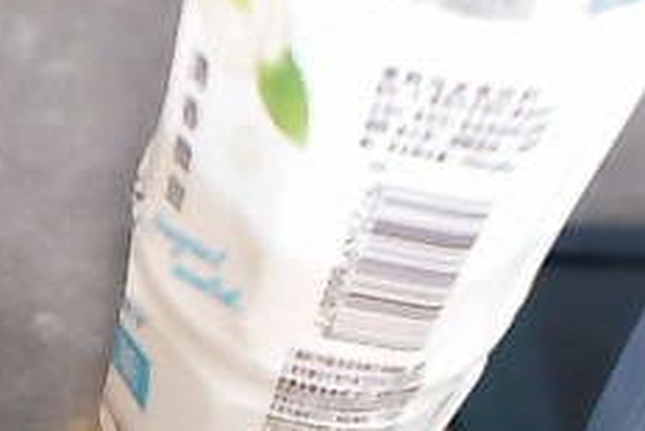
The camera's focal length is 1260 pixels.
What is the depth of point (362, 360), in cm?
18.5
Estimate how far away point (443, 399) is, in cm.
20.1
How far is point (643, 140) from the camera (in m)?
0.388
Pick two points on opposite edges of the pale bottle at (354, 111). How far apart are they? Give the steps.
Physical size ~ 5.9 cm
Edges: (170, 71), (599, 166)
Apparent size = sqrt((599 - 170)**2 + (166 - 71)**2) = 439 px
